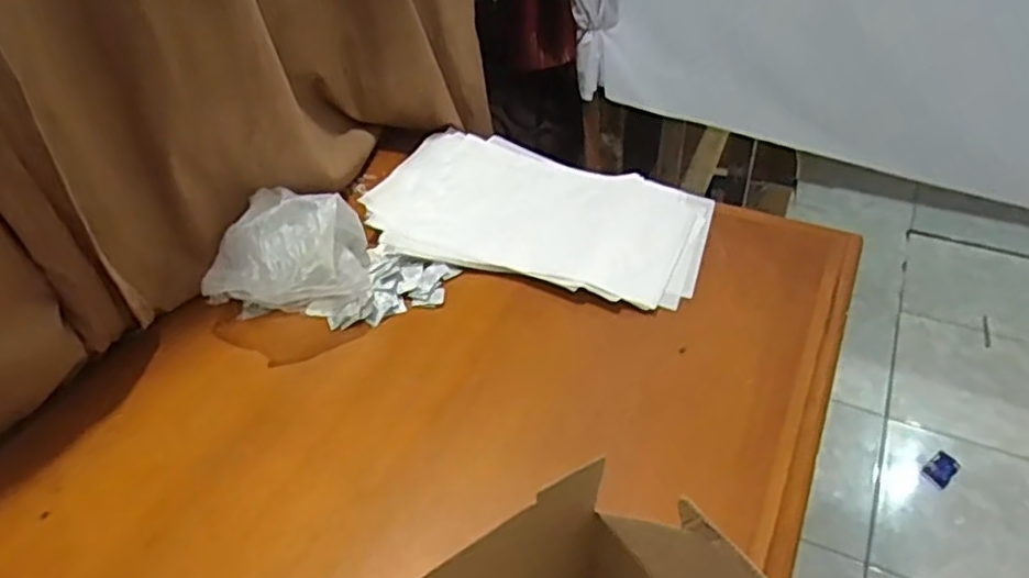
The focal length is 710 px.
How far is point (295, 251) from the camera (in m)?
0.802
